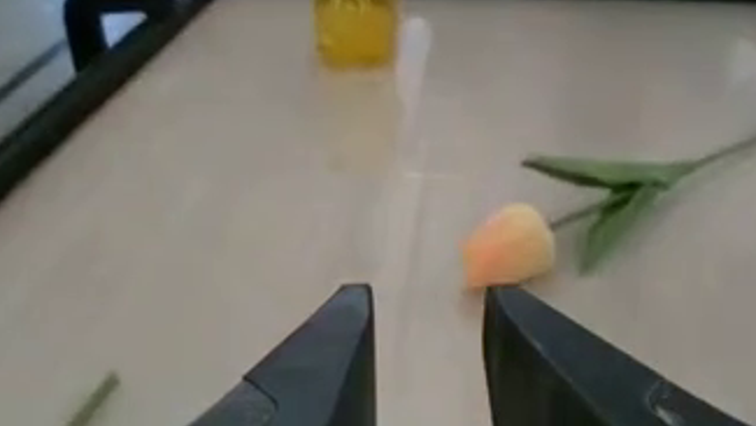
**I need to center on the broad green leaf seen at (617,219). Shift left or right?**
right

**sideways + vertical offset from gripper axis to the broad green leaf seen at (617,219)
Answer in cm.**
12.3 to the right / 9.2 down

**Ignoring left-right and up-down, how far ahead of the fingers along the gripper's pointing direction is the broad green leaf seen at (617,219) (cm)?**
26.5

